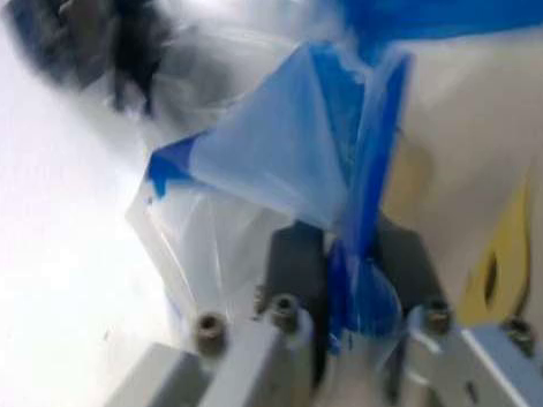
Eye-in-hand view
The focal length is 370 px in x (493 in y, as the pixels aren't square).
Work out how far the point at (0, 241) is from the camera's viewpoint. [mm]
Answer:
approximately 207 mm
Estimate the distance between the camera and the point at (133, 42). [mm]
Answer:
approximately 200 mm
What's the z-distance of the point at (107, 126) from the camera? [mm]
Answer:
approximately 219 mm
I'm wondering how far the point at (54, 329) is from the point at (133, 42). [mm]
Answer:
approximately 130 mm
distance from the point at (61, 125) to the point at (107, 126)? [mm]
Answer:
approximately 22 mm
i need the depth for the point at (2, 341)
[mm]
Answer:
approximately 214 mm
